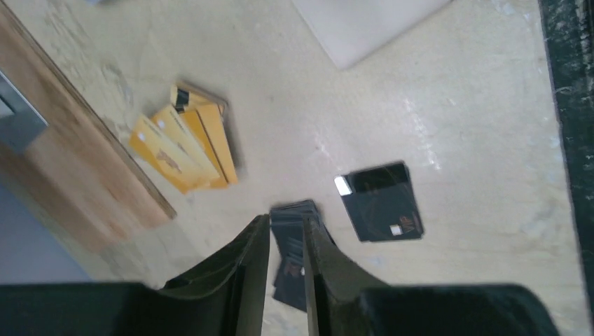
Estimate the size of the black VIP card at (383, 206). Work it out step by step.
Real span: about 6.7 cm
Edge pixels: (349, 215), (414, 198)
Span in pixels = sqrt((414 - 349)^2 + (215 - 198)^2) = 67 px
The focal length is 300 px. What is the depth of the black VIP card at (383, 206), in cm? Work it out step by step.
Distance from the camera = focal length * real span / span in pixels = 300 * 6.7 / 67 = 30.0 cm
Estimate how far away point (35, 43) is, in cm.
31.7
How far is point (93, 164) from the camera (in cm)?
37.1
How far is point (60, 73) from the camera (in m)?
0.327
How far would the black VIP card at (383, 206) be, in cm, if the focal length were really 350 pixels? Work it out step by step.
Distance from the camera = focal length * real span / span in pixels = 350 * 6.7 / 67 = 35.0 cm
